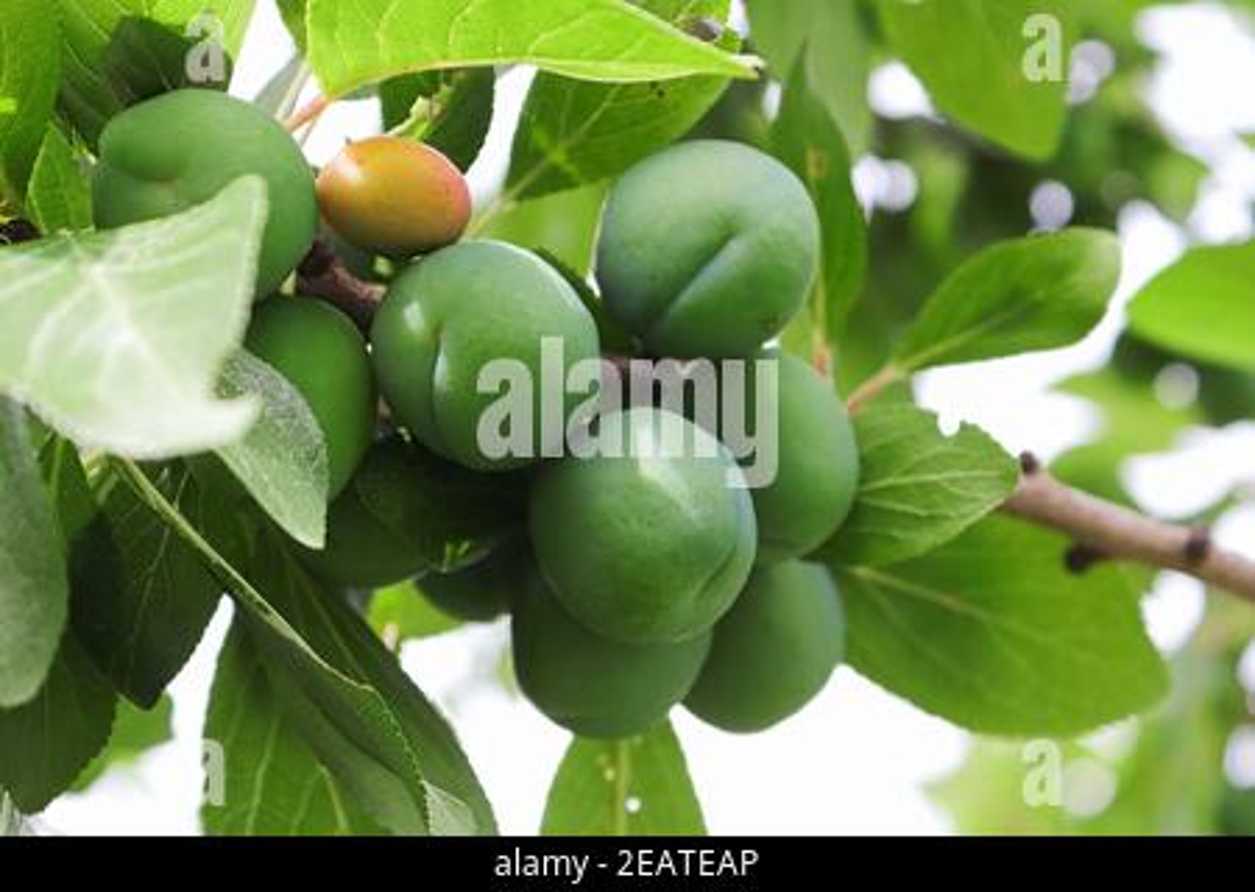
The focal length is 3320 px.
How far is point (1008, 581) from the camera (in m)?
0.642
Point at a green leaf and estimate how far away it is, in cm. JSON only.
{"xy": [310, 675], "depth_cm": 49.9}
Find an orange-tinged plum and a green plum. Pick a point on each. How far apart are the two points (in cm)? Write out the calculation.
Orange-tinged plum: at (394, 196), depth: about 51.9 cm
Green plum: at (645, 528), depth: about 51.4 cm
Difference across the image: about 6.5 cm
Depth difference = 51.9 - 51.4 = 0.5 cm
Distance = sqrt(difference across the image^2 + depth difference^2) = sqrt(6.5^2 + 0.5^2) = 6.5 cm
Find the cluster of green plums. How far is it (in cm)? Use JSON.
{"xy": [542, 508], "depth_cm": 52.8}
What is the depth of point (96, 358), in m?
0.407
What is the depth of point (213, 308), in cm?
40.8
